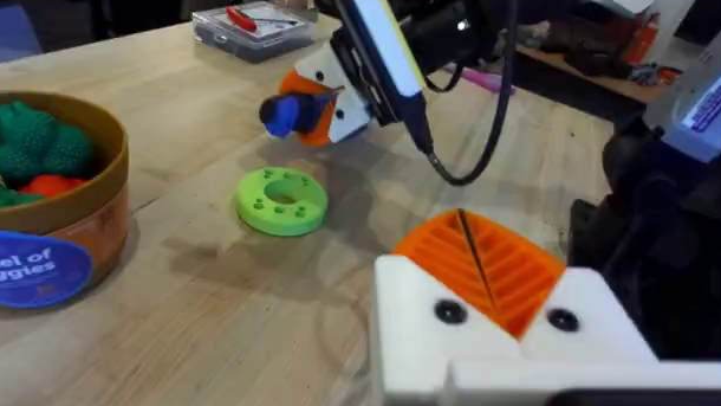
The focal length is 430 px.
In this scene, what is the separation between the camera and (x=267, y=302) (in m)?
0.337

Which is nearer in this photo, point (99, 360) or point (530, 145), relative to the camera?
point (99, 360)

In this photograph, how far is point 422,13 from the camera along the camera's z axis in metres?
0.415

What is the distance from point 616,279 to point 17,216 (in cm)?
45.1

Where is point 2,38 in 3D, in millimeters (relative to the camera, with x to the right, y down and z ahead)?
(-1095, -503, 1308)

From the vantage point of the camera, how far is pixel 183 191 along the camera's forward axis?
1.373ft

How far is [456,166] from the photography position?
584mm

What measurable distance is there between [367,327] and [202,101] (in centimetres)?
38.9

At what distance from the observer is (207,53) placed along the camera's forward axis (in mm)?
690

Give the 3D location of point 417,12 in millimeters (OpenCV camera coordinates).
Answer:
(55, -184, 419)

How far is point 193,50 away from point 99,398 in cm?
57.3

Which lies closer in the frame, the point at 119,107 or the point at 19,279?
the point at 19,279

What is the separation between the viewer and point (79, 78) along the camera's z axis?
539mm

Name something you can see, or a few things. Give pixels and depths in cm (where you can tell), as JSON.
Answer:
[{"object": "clear parts box", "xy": [254, 27]}, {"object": "green ring-shaped disc", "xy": [281, 200]}, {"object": "blue screwdriver", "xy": [285, 114], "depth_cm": 45.6}, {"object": "bucket", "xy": [51, 269], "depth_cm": 26.5}]

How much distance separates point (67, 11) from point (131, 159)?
3063 millimetres

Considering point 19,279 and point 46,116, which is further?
point 46,116

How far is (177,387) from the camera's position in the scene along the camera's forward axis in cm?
27.0

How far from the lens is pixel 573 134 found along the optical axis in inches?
30.35
